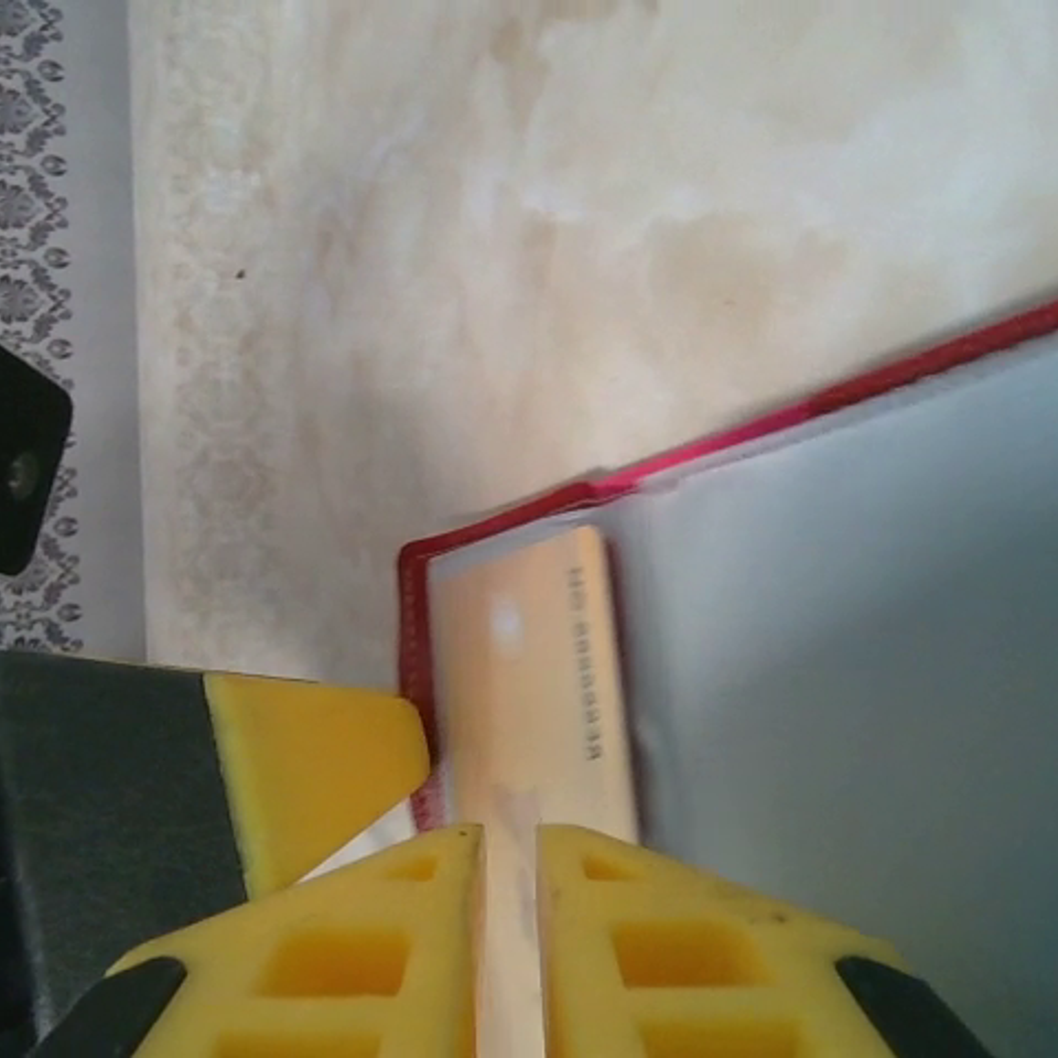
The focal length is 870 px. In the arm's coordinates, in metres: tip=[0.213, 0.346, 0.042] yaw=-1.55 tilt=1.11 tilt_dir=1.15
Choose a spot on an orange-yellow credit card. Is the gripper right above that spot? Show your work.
Orange-yellow credit card: at (523, 618)
Going straight down, the gripper lands at: (698, 821)
Gap right in the image ≈ -0.032 m
Gap up in the image ≈ 0.022 m
Image right, in the arm's axes = (cos(yaw), sin(yaw)) = (cos(-1.55), sin(-1.55)) = (0.021, -1.000)
Image up, in the arm's axes = (-sin(yaw), cos(yaw)) = (1.000, 0.021)
Move = gap right × image right + gap up × image up = -0.032 × (0.021, -1.000) + 0.022 × (1.000, 0.021) = (0.021, 0.032) m
Target = tip + move = (0.213, 0.346) + (0.021, 0.032) = (0.234, 0.378) m
Length of the move = √(0.021² + 0.032²) = 0.038 m
Lined up (within 0.02 m)? 0.038 ≥ 0.02, so no
